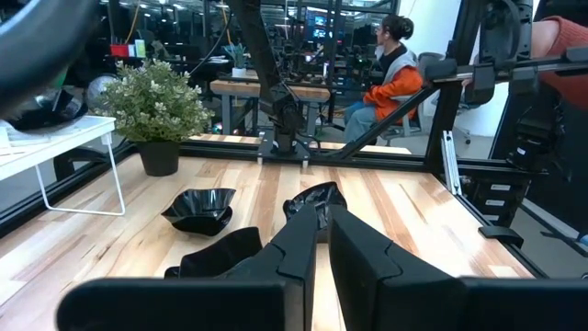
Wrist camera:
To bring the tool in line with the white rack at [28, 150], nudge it left.
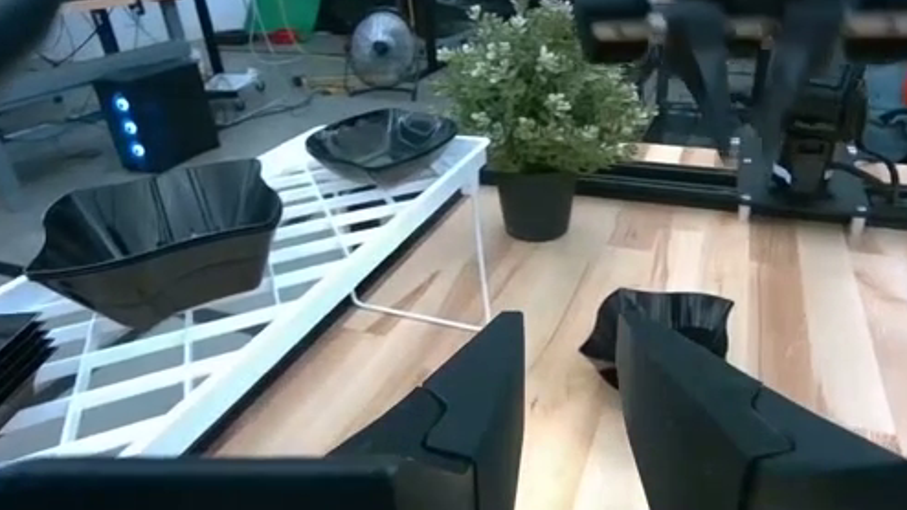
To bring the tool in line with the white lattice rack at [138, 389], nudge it left.
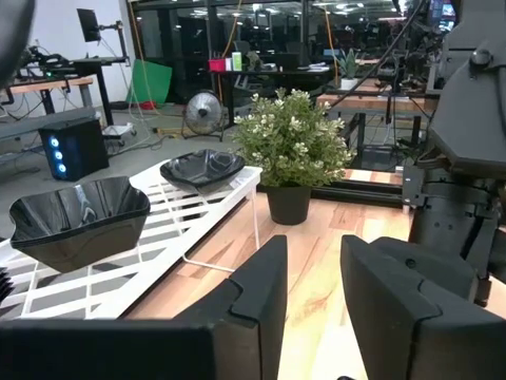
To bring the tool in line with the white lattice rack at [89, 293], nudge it left.
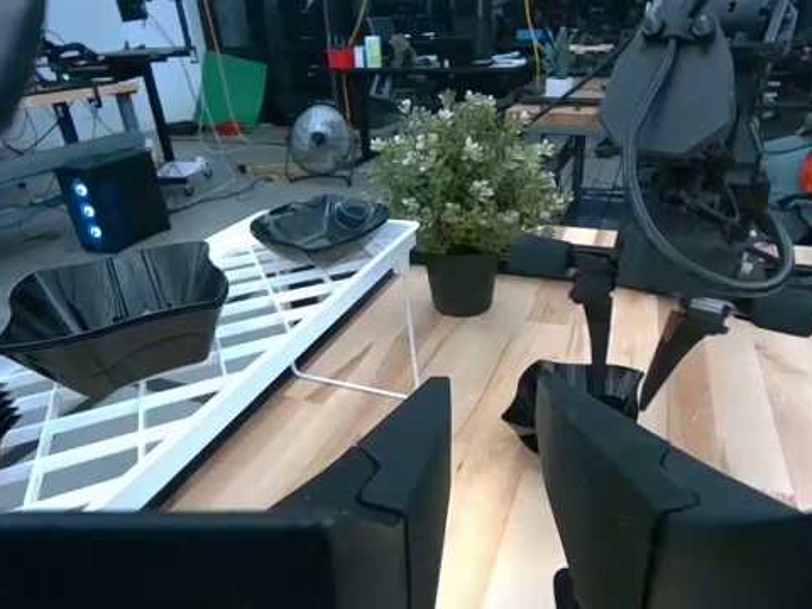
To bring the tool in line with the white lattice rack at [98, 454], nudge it left.
